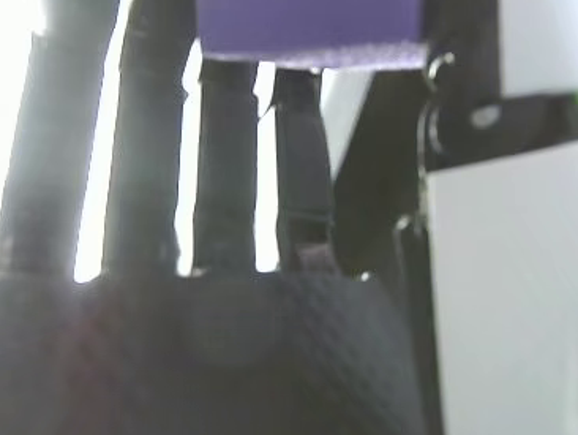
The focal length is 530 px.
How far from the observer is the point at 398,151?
1.023 metres

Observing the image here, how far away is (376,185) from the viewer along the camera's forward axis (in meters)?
1.038

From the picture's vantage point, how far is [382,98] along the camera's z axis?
101.6 centimetres

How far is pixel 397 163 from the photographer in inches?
40.42

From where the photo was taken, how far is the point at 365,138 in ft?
3.385

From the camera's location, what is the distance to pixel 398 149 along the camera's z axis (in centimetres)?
102.3
